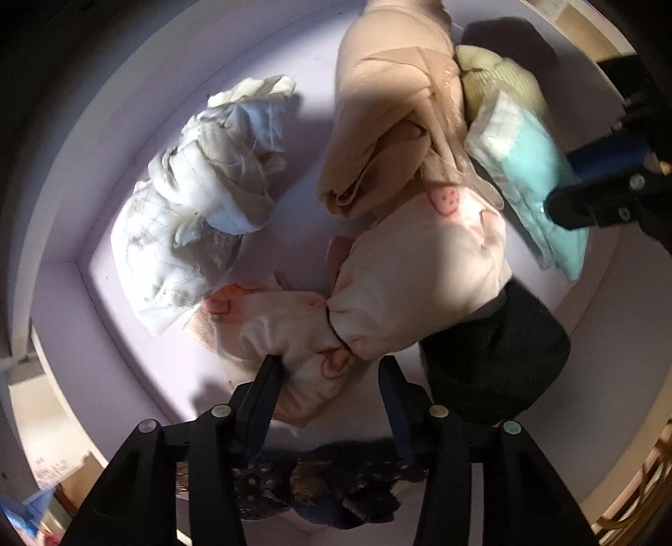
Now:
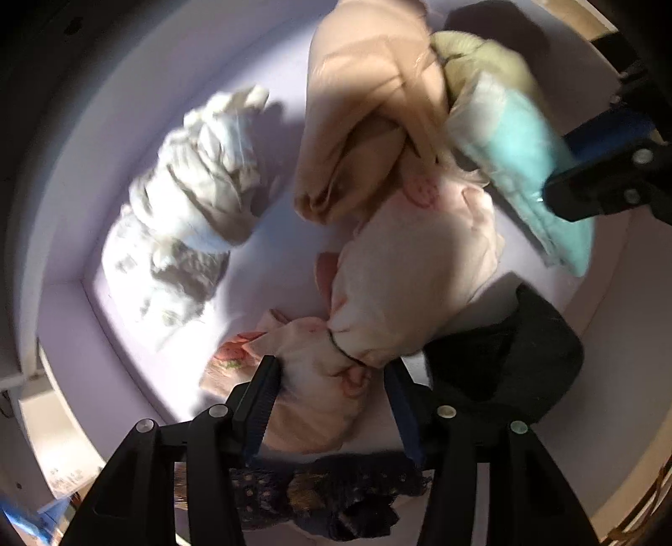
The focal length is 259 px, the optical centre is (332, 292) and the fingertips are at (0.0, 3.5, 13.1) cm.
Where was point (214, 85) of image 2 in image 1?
[233, 71]
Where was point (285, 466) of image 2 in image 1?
[287, 454]
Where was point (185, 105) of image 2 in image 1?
[202, 88]
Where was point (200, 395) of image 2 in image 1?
[199, 382]
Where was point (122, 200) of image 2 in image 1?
[130, 180]
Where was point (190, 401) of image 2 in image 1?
[188, 388]
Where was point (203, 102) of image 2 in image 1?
[227, 86]
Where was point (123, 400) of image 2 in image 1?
[115, 387]
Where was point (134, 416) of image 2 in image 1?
[125, 404]
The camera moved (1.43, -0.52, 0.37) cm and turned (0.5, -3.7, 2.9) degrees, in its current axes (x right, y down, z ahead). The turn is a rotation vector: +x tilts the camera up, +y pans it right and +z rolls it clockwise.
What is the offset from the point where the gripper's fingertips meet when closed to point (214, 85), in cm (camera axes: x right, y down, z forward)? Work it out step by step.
Match in image 1: (233, 71)
Lens distortion: too large to triangulate
Estimated depth ≈ 13.8 cm
Right of the camera ≈ -9.2 cm
Down from the camera ≈ -16.2 cm
Offset = (right, down, depth) − fingertips = (-9.2, -16.2, 13.8) − (0.0, 3.5, 13.1) = (-9.2, -19.7, 0.7) cm
Between the fingers? no
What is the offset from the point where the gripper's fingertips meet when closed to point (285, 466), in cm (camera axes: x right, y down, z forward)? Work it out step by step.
Match in image 1: (287, 454)
Lens distortion: too large to triangulate
Estimated depth ≈ 14.7 cm
Right of the camera ≈ -3.3 cm
Down from the camera ≈ 12.0 cm
Offset = (right, down, depth) − fingertips = (-3.3, 12.0, 14.7) − (0.0, 3.5, 13.1) = (-3.3, 8.5, 1.6) cm
Between the fingers? no
